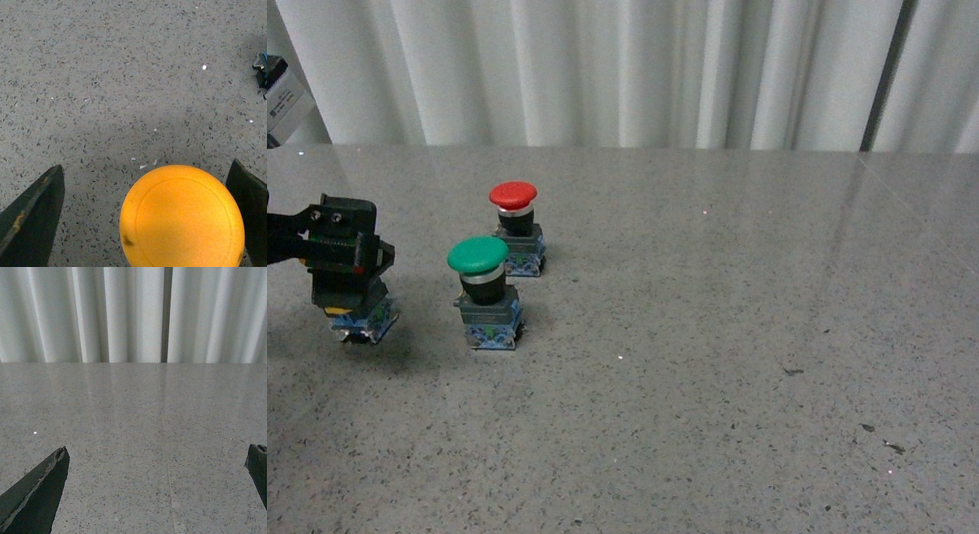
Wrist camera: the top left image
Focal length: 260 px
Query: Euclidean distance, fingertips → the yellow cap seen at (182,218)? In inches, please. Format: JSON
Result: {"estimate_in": 1.2}
